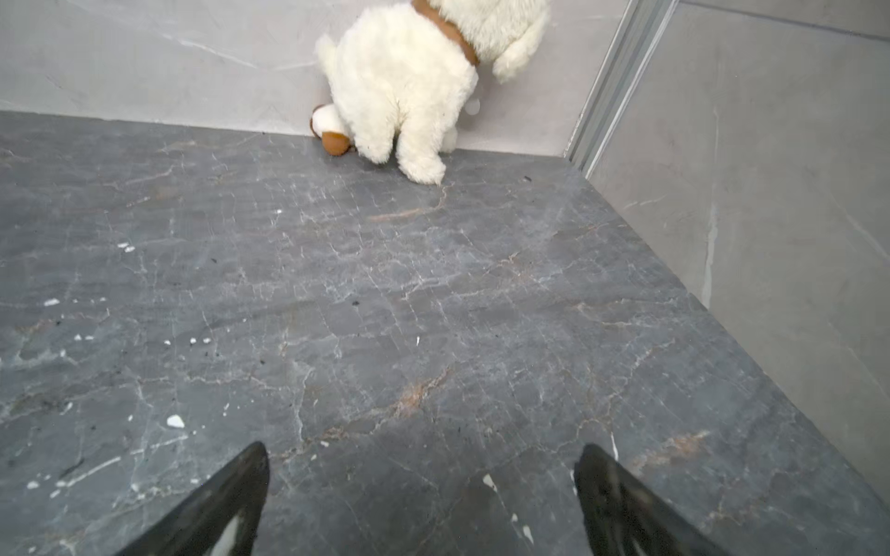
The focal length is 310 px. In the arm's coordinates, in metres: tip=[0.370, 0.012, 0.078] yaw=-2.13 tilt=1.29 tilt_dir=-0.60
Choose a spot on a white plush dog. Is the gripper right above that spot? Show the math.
White plush dog: pixel (400, 66)
Where the gripper would land: (409, 516)
Offset right in the image: about -0.033 m
Offset up in the image: about 0.296 m
Image right, in the arm's axes = (cos(yaw), sin(yaw)) = (cos(-2.13), sin(-2.13)) = (-0.531, -0.848)
Image up, in the arm's axes = (-sin(yaw), cos(yaw)) = (0.848, -0.531)
Move = offset right * image right + offset up * image up = -0.033 * (-0.531, -0.848) + 0.296 * (0.848, -0.531) = (0.269, -0.129) m
New position = tip + move = (0.370, 0.012) + (0.269, -0.129) = (0.639, -0.117) m
Distance to move = sqrt(0.269^2 + (-0.129)^2) = 0.298 m
Lined up (within 0.02 m)? 0.298 >= 0.02, so no
